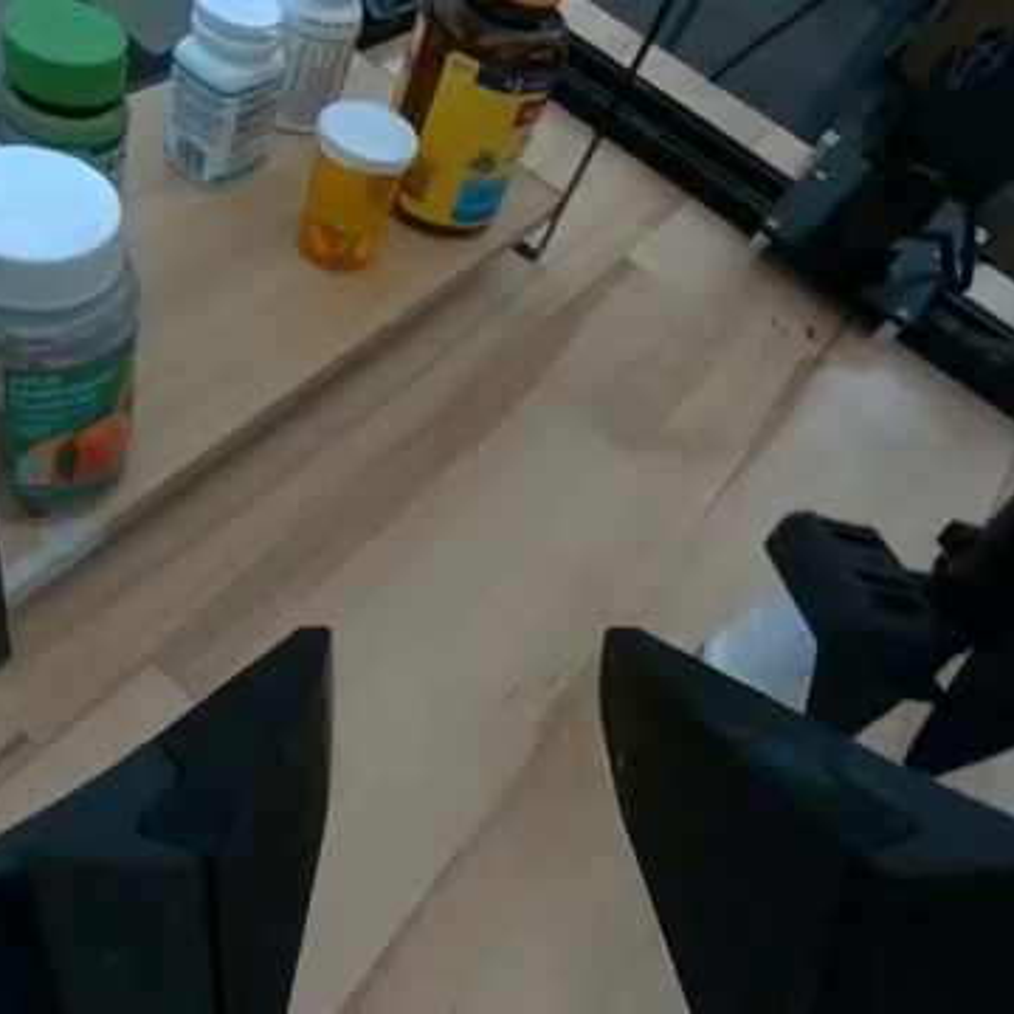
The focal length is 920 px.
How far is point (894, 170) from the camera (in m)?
0.595
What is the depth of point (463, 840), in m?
0.354
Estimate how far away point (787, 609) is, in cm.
36.7
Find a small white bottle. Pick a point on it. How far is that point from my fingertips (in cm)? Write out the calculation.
Where the fingertips would meet: at (478, 675), depth ≈ 11.0 cm
Small white bottle: at (229, 69), depth ≈ 41.0 cm
Ahead = object depth - fingertip depth = 41.0 - 11.0 = 30.0 cm
Right of the fingertips ≈ -8.4 cm
Down from the fingertips ≈ -22.1 cm
Total distance = √(ahead² + right² + down²) = √(30.0² + (-8.4)² + (-22.1)²) = 38.2 cm
